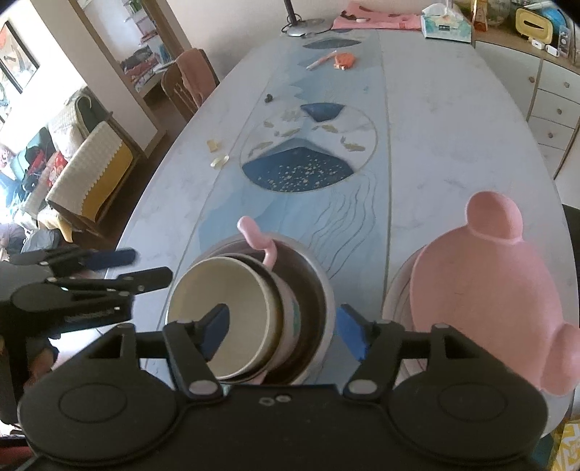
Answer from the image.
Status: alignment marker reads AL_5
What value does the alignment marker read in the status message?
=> AL_5
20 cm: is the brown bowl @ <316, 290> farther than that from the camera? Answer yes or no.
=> yes
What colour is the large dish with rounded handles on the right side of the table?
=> Pink
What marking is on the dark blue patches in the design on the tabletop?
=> They are covered with small light speckles.
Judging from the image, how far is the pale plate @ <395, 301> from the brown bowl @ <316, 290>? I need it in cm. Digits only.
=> 8.1
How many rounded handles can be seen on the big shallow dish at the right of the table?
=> Two
